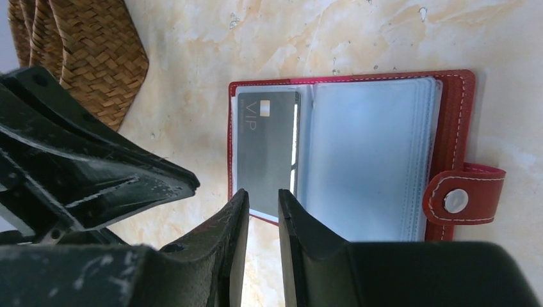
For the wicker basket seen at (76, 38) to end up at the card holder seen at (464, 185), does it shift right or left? Right
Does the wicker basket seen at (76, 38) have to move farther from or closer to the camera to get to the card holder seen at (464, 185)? Closer
